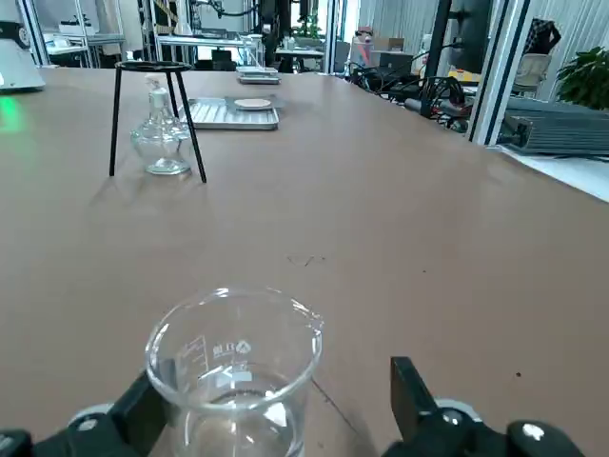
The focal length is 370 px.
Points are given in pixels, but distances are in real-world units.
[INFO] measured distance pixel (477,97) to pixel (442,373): 58.2 cm
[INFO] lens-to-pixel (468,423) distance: 9.3 cm
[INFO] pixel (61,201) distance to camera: 37.8 cm
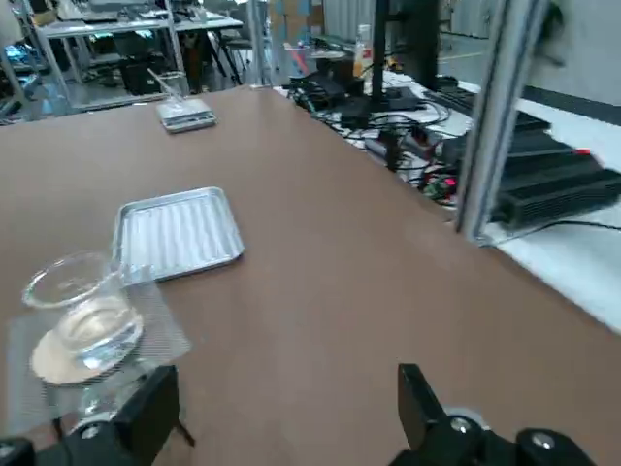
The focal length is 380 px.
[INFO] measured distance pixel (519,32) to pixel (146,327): 51.4 cm
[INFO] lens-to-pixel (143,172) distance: 87.6 cm
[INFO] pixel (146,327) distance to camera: 32.2 cm
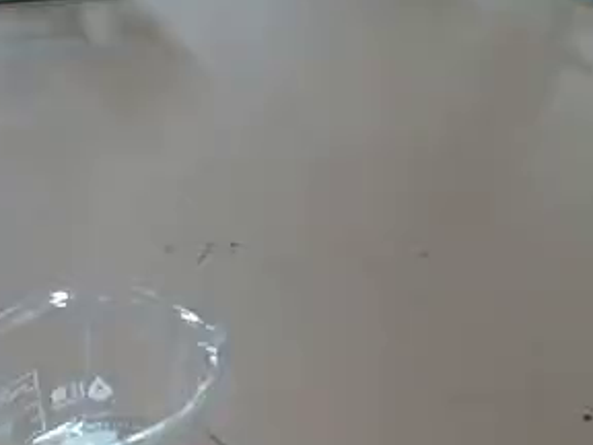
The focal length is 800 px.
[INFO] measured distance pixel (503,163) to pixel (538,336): 14.7 cm
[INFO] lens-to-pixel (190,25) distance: 63.1 cm
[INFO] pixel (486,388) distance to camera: 28.2 cm
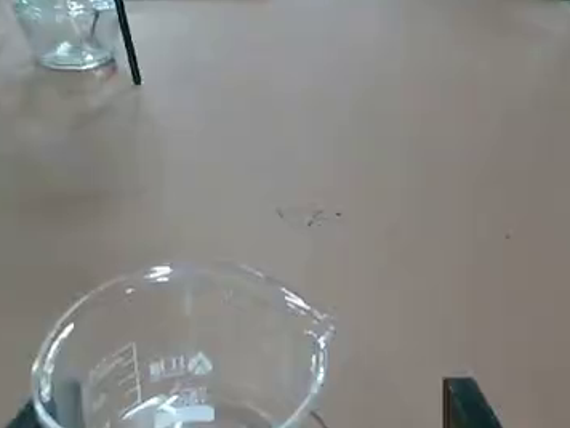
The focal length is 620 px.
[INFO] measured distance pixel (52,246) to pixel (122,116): 14.0 cm
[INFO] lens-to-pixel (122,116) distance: 39.3 cm
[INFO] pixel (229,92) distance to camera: 43.5 cm
